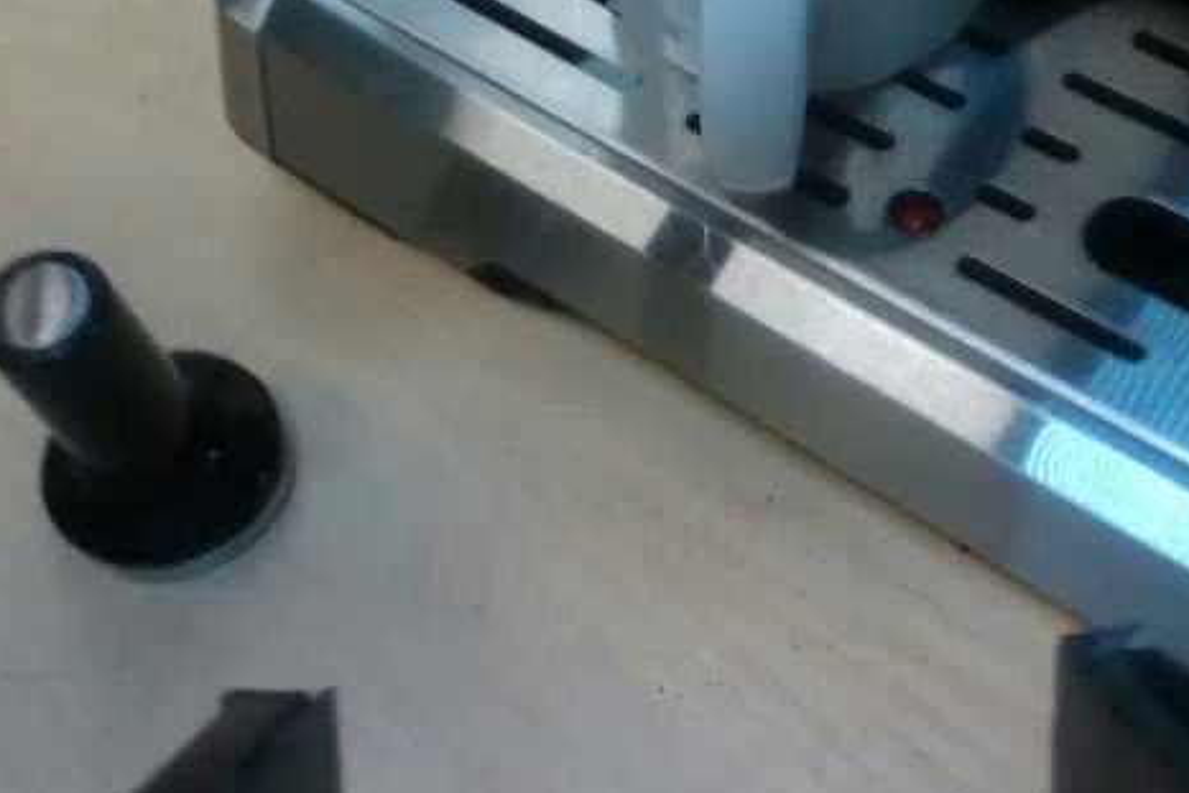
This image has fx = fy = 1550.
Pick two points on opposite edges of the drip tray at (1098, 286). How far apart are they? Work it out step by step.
Physical size: about 10.2 cm
Opposite edges: (816, 451), (1075, 5)
Size in the image = sqrt((1075 - 816)^2 + (451 - 5)^2) = 516 px
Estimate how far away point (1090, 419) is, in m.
0.265
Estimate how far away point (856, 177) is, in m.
0.293
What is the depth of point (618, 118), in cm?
30.4
